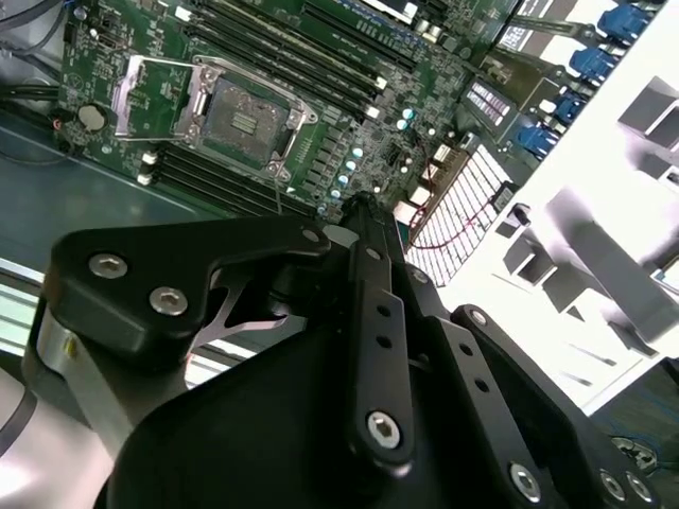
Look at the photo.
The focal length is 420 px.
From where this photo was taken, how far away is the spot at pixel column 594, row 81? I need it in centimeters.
20.2 cm
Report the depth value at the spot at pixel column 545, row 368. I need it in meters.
0.500 m
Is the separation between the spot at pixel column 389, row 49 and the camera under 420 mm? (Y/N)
Y
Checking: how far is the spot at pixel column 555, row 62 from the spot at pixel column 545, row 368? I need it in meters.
0.351 m
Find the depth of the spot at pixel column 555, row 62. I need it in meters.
0.309 m
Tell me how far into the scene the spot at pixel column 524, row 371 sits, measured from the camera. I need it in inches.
4.0 in
